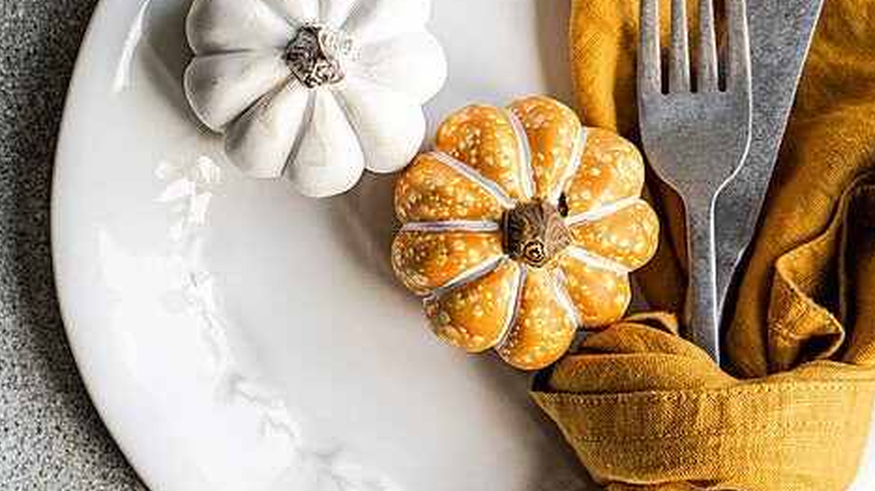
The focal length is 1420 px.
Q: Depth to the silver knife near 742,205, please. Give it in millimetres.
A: roughly 320 mm
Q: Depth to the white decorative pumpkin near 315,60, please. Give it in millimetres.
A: roughly 293 mm
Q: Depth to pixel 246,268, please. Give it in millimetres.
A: roughly 333 mm
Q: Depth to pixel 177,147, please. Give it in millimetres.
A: roughly 327 mm
